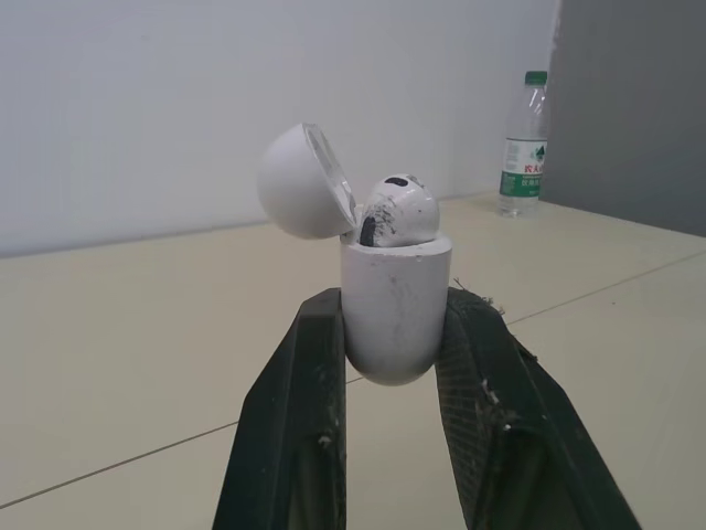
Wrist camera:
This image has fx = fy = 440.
Input: How far is the lid at (298, 183) from where the picture was taken?
Output: 74 millimetres
Input: How far is the earbud case at (395, 303) from where the picture was taken?
Output: 76 millimetres
Input: How far is pixel (389, 186) from where the picture was taken?
Output: 79 millimetres
